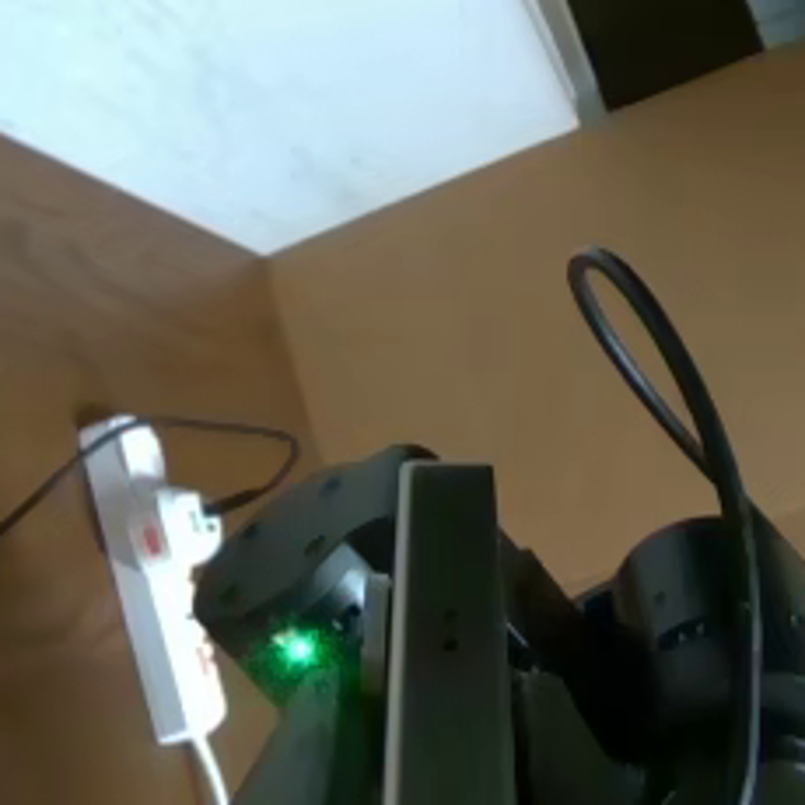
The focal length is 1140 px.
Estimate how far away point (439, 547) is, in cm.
8.5
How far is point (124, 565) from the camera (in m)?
0.726
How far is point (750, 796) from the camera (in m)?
0.246
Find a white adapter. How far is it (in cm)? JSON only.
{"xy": [159, 526], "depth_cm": 70.7}
